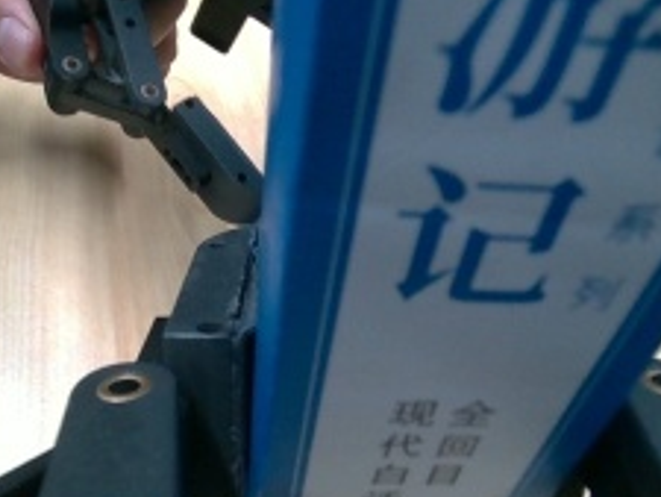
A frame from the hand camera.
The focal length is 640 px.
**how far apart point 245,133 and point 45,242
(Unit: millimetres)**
121

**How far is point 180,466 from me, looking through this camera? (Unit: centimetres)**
6.0

